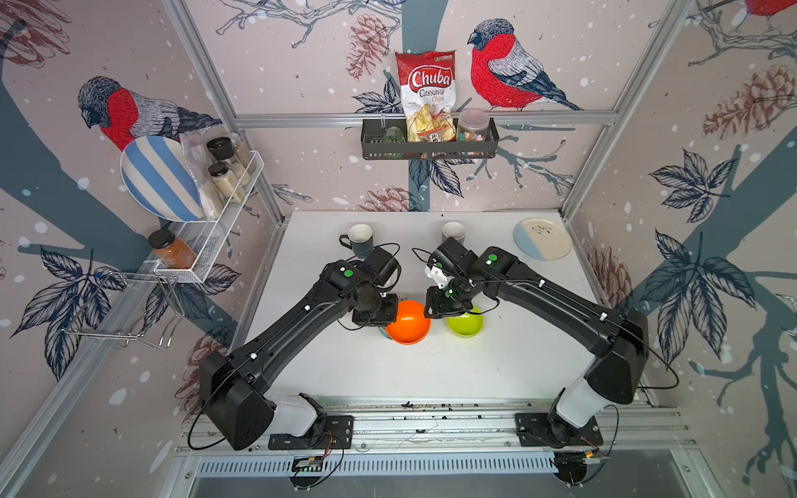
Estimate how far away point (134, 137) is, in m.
0.644
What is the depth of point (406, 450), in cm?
72.7
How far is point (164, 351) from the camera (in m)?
0.616
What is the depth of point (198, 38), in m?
0.771
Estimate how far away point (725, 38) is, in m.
0.640
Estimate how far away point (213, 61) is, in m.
0.823
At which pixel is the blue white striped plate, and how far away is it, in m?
(157, 170), 0.681 m
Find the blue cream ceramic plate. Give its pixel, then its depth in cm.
(537, 238), 115.8 cm
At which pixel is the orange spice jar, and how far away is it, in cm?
(170, 252), 62.3 cm
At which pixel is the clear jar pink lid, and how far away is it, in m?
(473, 124), 0.829 m
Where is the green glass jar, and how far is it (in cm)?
(392, 135), 94.6 cm
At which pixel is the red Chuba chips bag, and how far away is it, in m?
(427, 79), 0.804 m
